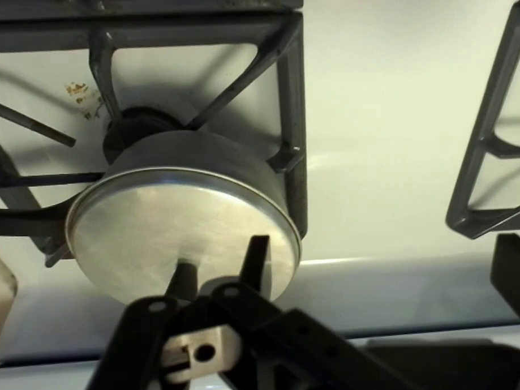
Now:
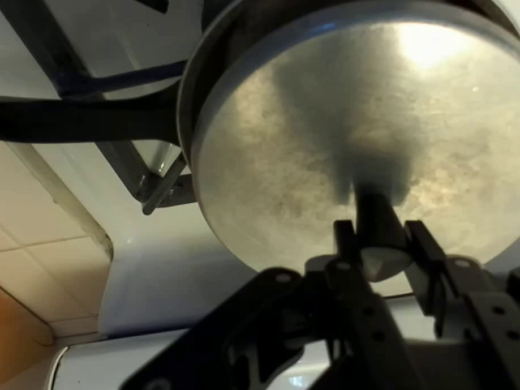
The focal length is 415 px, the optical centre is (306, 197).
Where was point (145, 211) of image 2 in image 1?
[47, 264]
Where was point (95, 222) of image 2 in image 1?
[3, 265]
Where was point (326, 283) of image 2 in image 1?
on the gripper
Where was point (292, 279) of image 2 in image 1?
on the gripper
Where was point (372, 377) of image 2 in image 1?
on the gripper
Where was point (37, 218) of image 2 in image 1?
out of view
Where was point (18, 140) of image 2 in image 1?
out of view
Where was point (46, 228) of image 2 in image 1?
out of view
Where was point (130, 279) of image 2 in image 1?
[28, 314]
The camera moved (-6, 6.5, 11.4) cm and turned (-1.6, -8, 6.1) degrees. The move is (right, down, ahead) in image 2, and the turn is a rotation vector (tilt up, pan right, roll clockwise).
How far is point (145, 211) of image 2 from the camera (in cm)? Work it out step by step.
Same point in image 1: (47, 264)
Lens distortion: small
Corrected for the turn = (47, 264) rotated by (1.6, 8, -6.1) degrees = (129, 270)
Disparity in y = 270 − 211 = 59 px
Pixels from centre = 270 − 197 = 73 px
Depth = (focal length × move down − pixels from centre × move ahead) / disparity = (415 × 6.5 − 73 × 11.4) / 59 = (2697.5 − 832.2) / 59 = 1865.3 / 59 = 31.6 cm
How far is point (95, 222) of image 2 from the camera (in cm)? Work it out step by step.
Same point in image 1: (3, 265)
Lens distortion: small
Corrected for the turn = (3, 265) rotated by (1.6, 8, -6.1) degrees = (92, 274)
Disparity in y = 274 − 222 = 52 px
Pixels from centre = 274 − 197 = 77 px
Depth = (focal length × move down − pixels from centre × move ahead) / disparity = (415 × 6.5 − 77 × 11.4) / 52 = (2697.5 − 877.8) / 52 = 1819.7 / 52 = 35.0 cm
